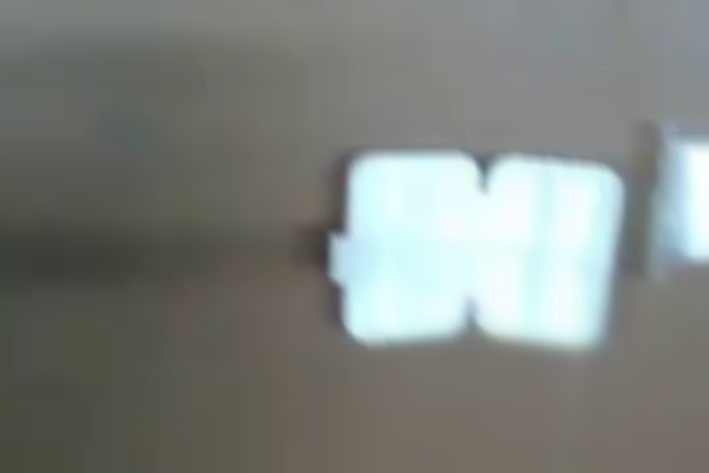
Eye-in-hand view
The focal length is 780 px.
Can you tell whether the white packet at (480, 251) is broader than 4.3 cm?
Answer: yep
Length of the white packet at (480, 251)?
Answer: Around 17.0 cm, longest side.
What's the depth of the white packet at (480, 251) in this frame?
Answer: Maybe 45.9 cm.
